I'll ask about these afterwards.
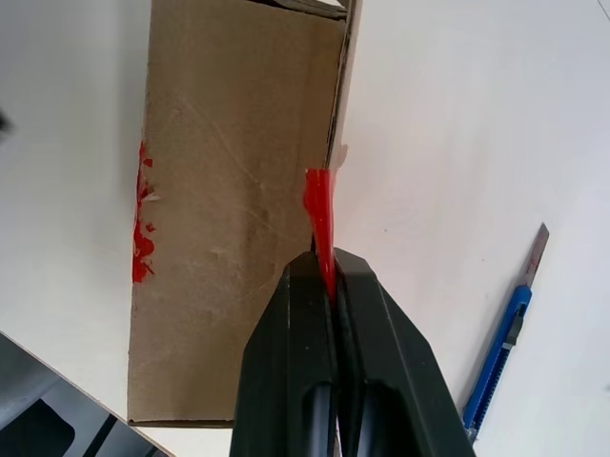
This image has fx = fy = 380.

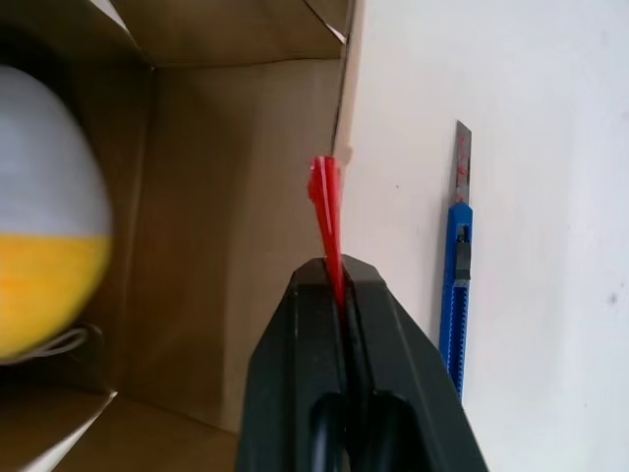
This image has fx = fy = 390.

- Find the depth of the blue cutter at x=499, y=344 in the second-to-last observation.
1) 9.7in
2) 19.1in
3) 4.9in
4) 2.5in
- 1)
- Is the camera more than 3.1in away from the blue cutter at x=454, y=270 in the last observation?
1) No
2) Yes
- 2)
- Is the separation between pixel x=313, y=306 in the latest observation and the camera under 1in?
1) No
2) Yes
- 1)
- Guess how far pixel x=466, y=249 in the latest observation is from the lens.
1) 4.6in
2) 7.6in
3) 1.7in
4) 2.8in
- 2)
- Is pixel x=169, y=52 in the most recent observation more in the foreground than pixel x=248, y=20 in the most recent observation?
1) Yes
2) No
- 2)
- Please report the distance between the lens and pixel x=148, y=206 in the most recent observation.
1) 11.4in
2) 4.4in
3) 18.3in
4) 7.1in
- 4)
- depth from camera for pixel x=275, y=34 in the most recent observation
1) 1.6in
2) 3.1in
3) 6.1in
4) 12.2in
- 3)
